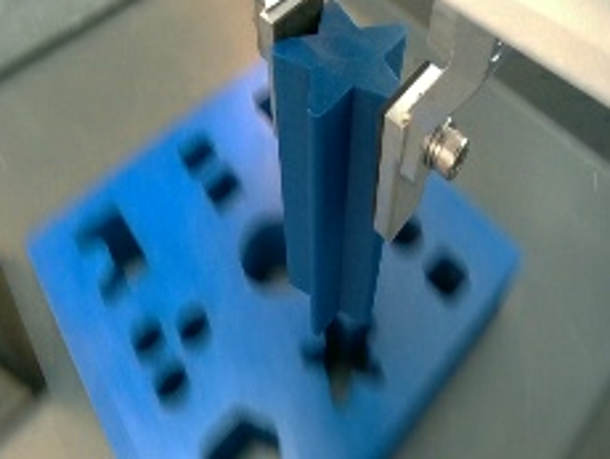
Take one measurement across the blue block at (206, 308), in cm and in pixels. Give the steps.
Physical size ~ 24.1 cm
Endpoints: (67, 207), (395, 447)
Apparent size = sqrt((395 - 67)**2 + (447 - 207)**2) = 406 px
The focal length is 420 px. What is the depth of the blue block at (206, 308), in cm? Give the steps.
Distance from the camera = focal length * physical size / apparent size = 420 * 24.1 / 406 = 24.9 cm
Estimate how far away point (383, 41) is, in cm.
12.7
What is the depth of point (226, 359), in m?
0.23
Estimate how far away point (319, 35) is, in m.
0.13
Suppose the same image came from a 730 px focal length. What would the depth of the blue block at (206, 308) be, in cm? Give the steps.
Distance from the camera = focal length * physical size / apparent size = 730 * 24.1 / 406 = 43.3 cm
